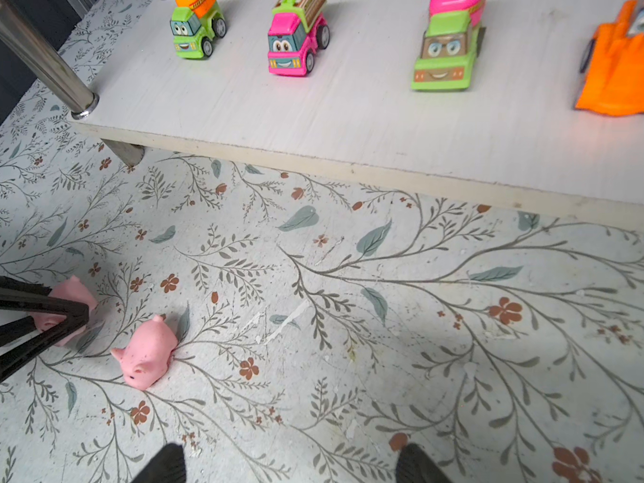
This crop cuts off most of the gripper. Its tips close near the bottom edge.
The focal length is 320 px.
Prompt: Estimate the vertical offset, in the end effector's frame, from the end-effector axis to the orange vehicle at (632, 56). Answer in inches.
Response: 4.1 inches up

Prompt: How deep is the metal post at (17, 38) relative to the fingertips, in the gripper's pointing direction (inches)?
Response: 9.3 inches

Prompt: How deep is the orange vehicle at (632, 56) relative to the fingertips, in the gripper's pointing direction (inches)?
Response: 3.5 inches

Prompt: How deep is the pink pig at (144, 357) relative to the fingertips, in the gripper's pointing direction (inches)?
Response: 4.5 inches

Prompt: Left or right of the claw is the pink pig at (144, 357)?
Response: left

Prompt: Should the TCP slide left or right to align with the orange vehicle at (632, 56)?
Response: right

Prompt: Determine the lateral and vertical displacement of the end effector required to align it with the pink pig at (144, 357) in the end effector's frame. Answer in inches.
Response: 3.9 inches to the left, 2.3 inches down

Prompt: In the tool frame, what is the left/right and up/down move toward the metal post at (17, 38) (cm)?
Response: 20.5 centimetres to the left, 13.1 centimetres up

